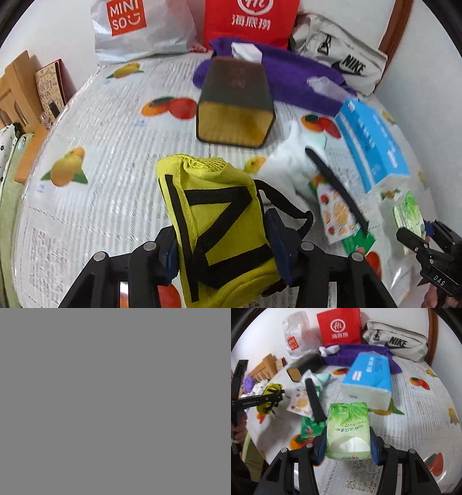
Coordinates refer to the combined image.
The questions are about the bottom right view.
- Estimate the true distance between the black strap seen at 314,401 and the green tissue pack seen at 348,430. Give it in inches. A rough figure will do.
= 4
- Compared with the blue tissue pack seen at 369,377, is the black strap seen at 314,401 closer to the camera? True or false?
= false
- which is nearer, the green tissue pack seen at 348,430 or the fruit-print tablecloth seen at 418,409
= green tissue pack
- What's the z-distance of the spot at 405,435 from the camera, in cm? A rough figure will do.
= 13
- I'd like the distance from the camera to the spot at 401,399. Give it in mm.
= 179
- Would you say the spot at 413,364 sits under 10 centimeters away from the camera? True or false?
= false
